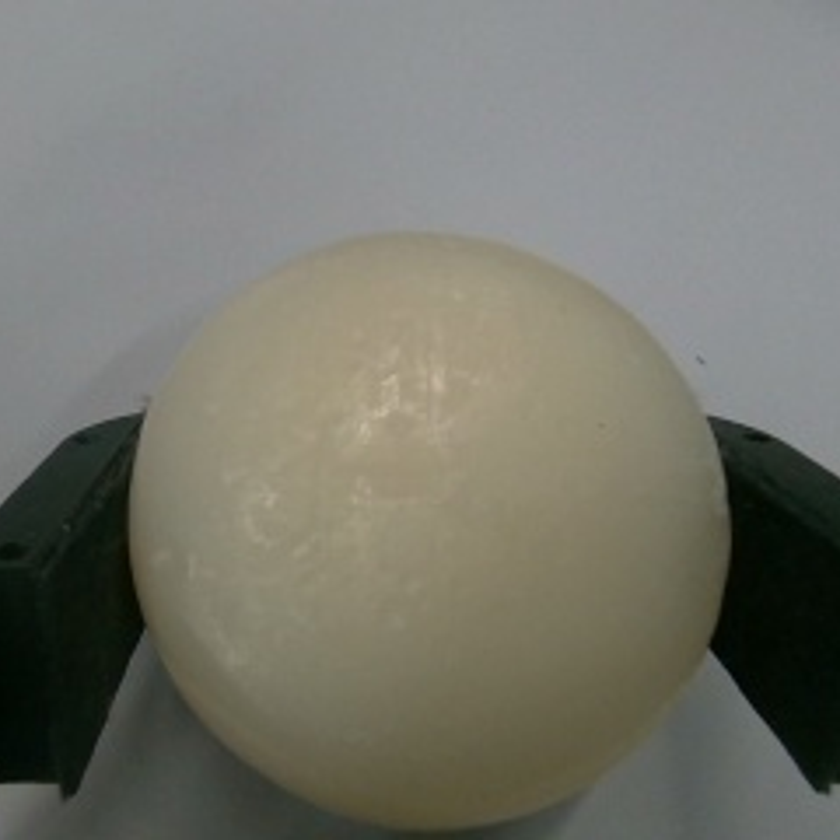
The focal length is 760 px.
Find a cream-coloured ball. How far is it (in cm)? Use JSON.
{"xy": [428, 526], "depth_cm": 6.7}
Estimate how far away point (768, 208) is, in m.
0.134
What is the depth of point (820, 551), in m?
0.071
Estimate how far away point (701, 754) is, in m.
0.101
